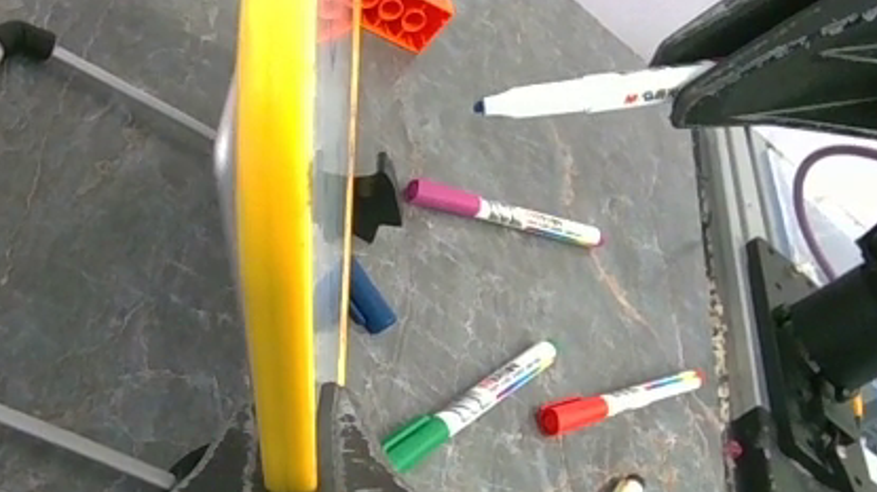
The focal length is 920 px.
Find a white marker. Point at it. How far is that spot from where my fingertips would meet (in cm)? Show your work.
Where the fingertips would meet: pixel (298, 408), depth ≈ 14.9 cm
White marker: pixel (603, 91), depth ≈ 24.2 cm
Ahead = object depth - fingertip depth = 24.2 - 14.9 = 9.3 cm
Right of the fingertips ≈ 7.9 cm
Down from the fingertips ≈ -7.2 cm
Straight-line distance = √(ahead² + right² + down²) = √(9.3² + 7.9² + (-7.2)²) = 14.2 cm
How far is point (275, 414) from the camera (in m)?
0.10
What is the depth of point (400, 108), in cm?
46.6
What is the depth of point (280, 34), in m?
0.08
